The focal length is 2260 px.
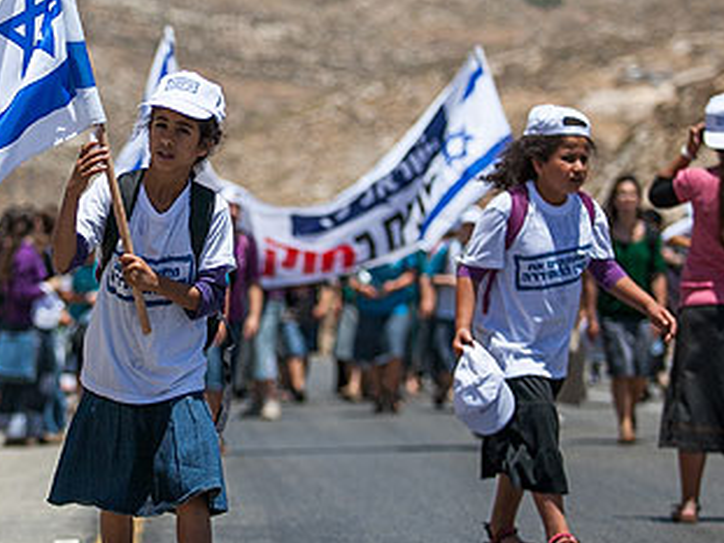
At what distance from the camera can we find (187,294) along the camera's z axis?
6971mm

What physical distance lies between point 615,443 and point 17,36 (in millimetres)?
9509

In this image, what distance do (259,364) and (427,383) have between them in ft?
21.0

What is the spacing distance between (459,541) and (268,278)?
832 cm

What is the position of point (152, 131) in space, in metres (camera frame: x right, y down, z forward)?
(-0.65, -0.43, 6.97)

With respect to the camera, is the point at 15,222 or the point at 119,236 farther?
the point at 15,222

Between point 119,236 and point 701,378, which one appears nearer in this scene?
point 119,236

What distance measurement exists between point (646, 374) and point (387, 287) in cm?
543

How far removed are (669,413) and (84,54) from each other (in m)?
4.44

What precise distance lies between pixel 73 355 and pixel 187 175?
12.6 metres

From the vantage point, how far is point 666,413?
10734 mm

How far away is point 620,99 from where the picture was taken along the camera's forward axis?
69.3 metres

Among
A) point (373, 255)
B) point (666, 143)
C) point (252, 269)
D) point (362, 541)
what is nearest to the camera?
point (362, 541)

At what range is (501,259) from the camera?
9.08 metres

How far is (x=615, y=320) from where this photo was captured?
16157 millimetres

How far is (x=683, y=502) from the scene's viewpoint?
1071 cm

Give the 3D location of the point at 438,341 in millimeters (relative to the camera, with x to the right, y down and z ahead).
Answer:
(741, 675, 21962)

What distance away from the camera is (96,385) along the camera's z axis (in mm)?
7091

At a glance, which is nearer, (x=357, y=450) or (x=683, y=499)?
(x=683, y=499)

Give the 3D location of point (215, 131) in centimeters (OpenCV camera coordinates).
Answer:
(-46, -44, 707)

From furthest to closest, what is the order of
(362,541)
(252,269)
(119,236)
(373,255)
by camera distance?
(373,255), (252,269), (362,541), (119,236)

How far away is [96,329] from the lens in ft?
23.4

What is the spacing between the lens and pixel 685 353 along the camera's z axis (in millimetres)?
10659
